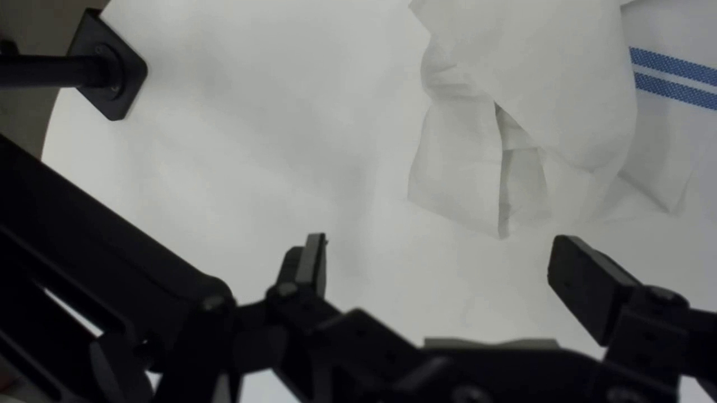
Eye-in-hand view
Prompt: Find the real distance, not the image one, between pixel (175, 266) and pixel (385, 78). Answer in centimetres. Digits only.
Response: 22.8

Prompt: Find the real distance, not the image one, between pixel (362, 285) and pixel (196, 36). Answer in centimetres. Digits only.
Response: 29.2

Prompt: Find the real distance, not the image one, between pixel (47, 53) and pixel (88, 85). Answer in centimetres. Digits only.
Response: 128.2

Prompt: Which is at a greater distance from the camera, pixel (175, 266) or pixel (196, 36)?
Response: pixel (196, 36)

